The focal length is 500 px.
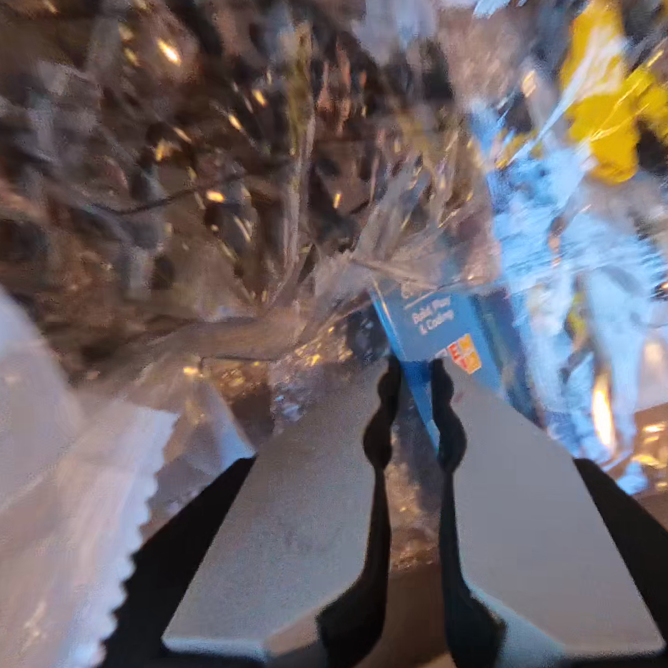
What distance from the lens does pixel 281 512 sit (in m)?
0.08

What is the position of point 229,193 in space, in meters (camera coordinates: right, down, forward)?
(-0.018, -0.025, 0.104)

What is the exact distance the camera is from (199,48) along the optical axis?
0.330ft

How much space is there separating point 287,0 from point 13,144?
0.06 meters

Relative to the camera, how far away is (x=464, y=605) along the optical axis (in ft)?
0.21

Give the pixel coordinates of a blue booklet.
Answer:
(440, 330)

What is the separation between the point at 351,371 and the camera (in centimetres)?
14.1

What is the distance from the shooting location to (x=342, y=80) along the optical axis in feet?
0.41

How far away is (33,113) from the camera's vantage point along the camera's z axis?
82mm

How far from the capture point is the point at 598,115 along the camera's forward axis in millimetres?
156

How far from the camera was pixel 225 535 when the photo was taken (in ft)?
0.26

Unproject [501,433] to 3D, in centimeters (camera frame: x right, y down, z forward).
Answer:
(3.4, 2.1, 9.5)
